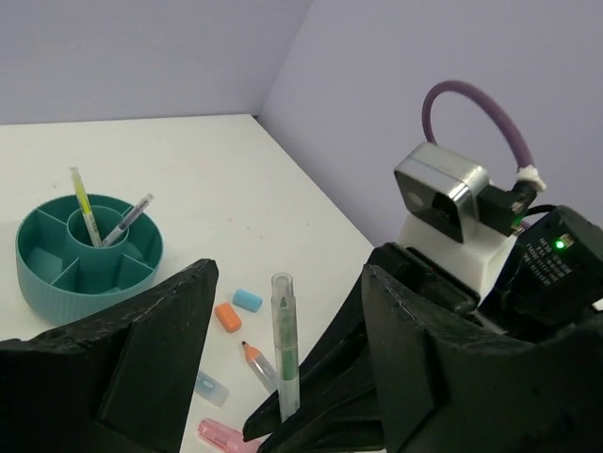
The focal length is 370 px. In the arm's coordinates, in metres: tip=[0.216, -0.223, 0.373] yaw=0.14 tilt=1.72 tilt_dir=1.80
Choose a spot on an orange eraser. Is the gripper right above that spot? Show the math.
Orange eraser: at (227, 318)
Where the gripper would land: below the picture
Gap right in the picture ≈ 0.061 m
Gap up in the picture ≈ 0.212 m
Picture right, in the arm's axes = (cos(yaw), sin(yaw)) = (cos(0.14), sin(0.14)) = (0.990, 0.140)
Picture up, in the arm's axes = (-sin(yaw), cos(yaw)) = (-0.140, 0.990)
Move = gap right × picture right + gap up × picture up = 0.061 × (0.990, 0.140) + 0.212 × (-0.140, 0.990) = (0.031, 0.218) m
Target = tip + move = (0.216, -0.223) + (0.031, 0.218) = (0.247, -0.005) m
Distance to move = √(0.031² + 0.218²) = 0.220 m
Lined up (within 0.02 m)? 0.220 ≥ 0.02, so no
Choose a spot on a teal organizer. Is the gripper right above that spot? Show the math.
Teal organizer: at (89, 274)
Where the gripper would land: below the picture
Gap right in the picture ≈ -0.116 m
Gap up in the picture ≈ 0.175 m
Picture right, in the arm's axes = (cos(yaw), sin(yaw)) = (cos(0.14), sin(0.14)) = (0.990, 0.140)
Picture up, in the arm's axes = (-sin(yaw), cos(yaw)) = (-0.140, 0.990)
Move = gap right × picture right + gap up × picture up = -0.116 × (0.990, 0.140) + 0.175 × (-0.140, 0.990) = (-0.139, 0.157) m
Target = tip + move = (0.216, -0.223) + (-0.139, 0.157) = (0.077, -0.066) m
Distance to move = √((-0.139)² + 0.157²) = 0.210 m
Lined up (within 0.02 m)? 0.210 ≥ 0.02, so no
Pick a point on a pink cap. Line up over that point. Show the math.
Pink cap: at (227, 435)
Where the gripper would land: below the picture
Gap right in the picture ≈ 0.091 m
Gap up in the picture ≈ 0.065 m
Picture right, in the arm's axes = (cos(yaw), sin(yaw)) = (cos(0.14), sin(0.14)) = (0.990, 0.140)
Picture up, in the arm's axes = (-sin(yaw), cos(yaw)) = (-0.140, 0.990)
Move = gap right × picture right + gap up × picture up = 0.091 × (0.990, 0.140) + 0.065 × (-0.140, 0.990) = (0.081, 0.077) m
Target = tip + move = (0.216, -0.223) + (0.081, 0.077) = (0.297, -0.146) m
Distance to move = √(0.081² + 0.077²) = 0.112 m
Lined up already (within 0.02 m)? 0.112 ≥ 0.02, so no
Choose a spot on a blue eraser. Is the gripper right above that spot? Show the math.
Blue eraser: at (247, 300)
Where the gripper would land: below the picture
Gap right in the picture ≈ 0.086 m
Gap up in the picture ≈ 0.251 m
Picture right, in the arm's axes = (cos(yaw), sin(yaw)) = (cos(0.14), sin(0.14)) = (0.990, 0.140)
Picture up, in the arm's axes = (-sin(yaw), cos(yaw)) = (-0.140, 0.990)
Move = gap right × picture right + gap up × picture up = 0.086 × (0.990, 0.140) + 0.251 × (-0.140, 0.990) = (0.050, 0.261) m
Target = tip + move = (0.216, -0.223) + (0.050, 0.261) = (0.266, 0.038) m
Distance to move = √(0.050² + 0.261²) = 0.266 m
Lined up (within 0.02 m)? 0.266 ≥ 0.02, so no
